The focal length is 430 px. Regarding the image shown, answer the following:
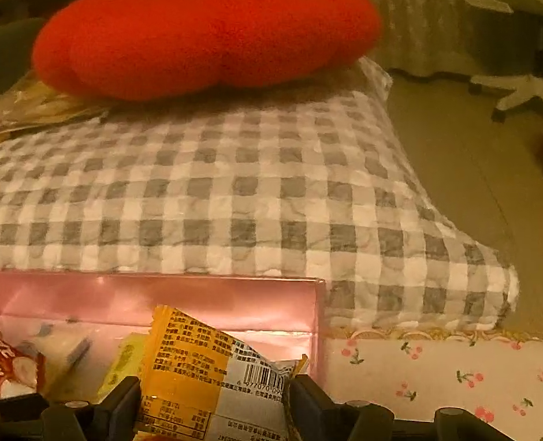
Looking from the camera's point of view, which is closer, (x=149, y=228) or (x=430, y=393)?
(x=430, y=393)

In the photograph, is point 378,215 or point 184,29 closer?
point 378,215

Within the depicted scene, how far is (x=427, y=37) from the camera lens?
1.655 metres

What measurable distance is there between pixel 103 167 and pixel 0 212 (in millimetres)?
94

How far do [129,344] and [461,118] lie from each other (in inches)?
58.55

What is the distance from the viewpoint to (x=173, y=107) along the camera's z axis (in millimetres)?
417

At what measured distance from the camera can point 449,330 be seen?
25.9 centimetres

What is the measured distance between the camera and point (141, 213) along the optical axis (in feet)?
0.927

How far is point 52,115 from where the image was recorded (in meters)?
0.432

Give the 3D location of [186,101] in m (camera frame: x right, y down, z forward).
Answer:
(-0.084, -0.123, 0.425)

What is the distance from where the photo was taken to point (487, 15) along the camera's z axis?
1.528 meters

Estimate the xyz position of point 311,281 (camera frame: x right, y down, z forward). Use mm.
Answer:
(23, 34, 239)

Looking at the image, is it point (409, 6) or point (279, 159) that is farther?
point (409, 6)

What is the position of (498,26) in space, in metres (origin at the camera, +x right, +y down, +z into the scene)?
(0.979, -0.850, 1.526)

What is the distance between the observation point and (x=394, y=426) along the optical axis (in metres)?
0.083

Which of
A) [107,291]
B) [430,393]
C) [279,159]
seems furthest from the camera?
[279,159]

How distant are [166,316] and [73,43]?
1.034 feet

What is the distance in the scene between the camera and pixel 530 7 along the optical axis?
1.122 meters

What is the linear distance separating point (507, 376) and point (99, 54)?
0.386 metres

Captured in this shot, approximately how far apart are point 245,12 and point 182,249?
202 mm

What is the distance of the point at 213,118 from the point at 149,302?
0.184 m

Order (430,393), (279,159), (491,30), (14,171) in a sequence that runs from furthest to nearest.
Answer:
(491,30) → (14,171) → (279,159) → (430,393)

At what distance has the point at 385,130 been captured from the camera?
389mm
